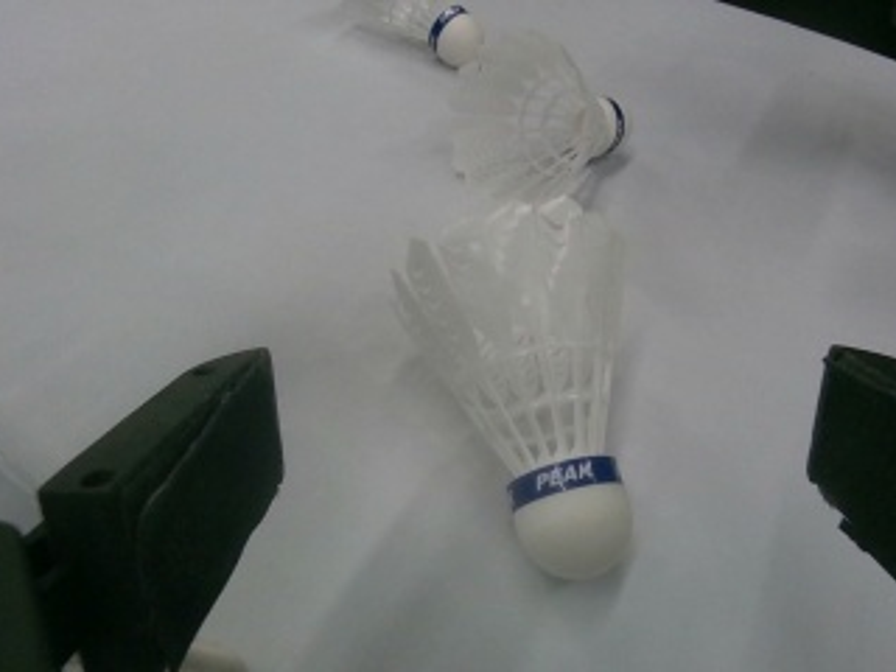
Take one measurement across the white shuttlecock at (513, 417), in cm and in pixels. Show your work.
Physical span ≈ 7.6 cm
Opposite edges: (507, 207), (518, 540)
Span in pixels = √((518 − 507)² + (540 − 207)²) = 333 px
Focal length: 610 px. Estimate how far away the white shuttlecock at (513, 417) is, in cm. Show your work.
Depth = focal length × physical span / span in pixels = 610 × 7.6 / 333 = 13.9 cm
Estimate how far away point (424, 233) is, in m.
0.22
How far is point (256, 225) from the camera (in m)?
0.21
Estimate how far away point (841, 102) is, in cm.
35.7
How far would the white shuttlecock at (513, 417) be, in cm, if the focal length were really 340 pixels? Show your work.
Depth = focal length × physical span / span in pixels = 340 × 7.6 / 333 = 7.8 cm
